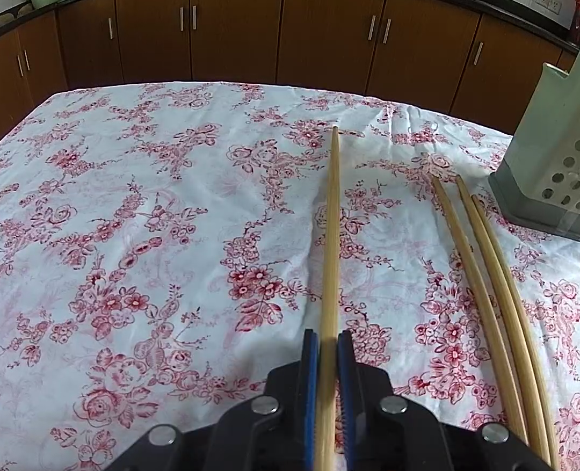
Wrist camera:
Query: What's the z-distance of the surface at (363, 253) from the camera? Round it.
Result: About 0.16 metres from the camera.
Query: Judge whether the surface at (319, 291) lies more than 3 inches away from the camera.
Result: yep
